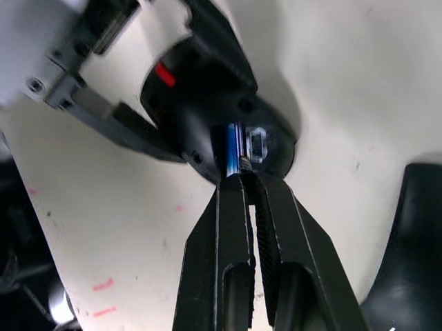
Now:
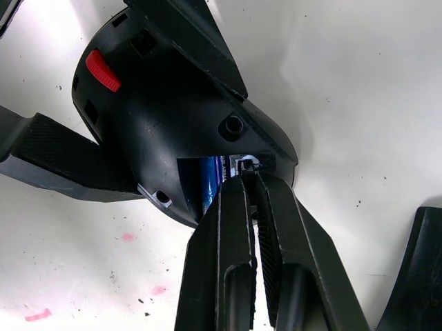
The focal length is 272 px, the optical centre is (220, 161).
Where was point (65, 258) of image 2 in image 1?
[128, 231]
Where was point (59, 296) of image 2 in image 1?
[121, 266]
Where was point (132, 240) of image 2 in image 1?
[182, 210]
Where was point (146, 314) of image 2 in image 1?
hidden
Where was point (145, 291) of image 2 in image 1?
hidden
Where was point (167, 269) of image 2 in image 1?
hidden
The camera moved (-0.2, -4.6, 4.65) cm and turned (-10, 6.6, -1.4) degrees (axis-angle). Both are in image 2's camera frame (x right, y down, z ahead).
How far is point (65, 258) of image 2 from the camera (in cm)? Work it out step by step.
Match in image 1: (128, 231)
Lens distortion: small
With the camera's turn undone = (128, 231) rotated by (10, -6.6, 1.4) degrees = (94, 181)
Disparity in y = 181 - 258 = -77 px
Pixels from centre = 181 - 161 = 20 px
Depth = (focal length * move down - pixels from centre * move ahead) / disparity = (272 * (-4.6) - 20 * 4.65) / (-77) = (-1251.2 - 93) / (-77) = -1344.2 / (-77) = 17.5 cm
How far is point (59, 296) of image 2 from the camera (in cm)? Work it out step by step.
Match in image 1: (121, 266)
Lens distortion: small
With the camera's turn undone = (121, 266) rotated by (10, -6.6, 1.4) degrees = (88, 215)
Disparity in y = 215 - 296 = -81 px
Pixels from centre = 215 - 161 = 54 px
Depth = (focal length * move down - pixels from centre * move ahead) / disparity = (272 * (-4.6) - 54 * 4.65) / (-81) = (-1251.2 - 251.1) / (-81) = -1502.3 / (-81) = 18.5 cm
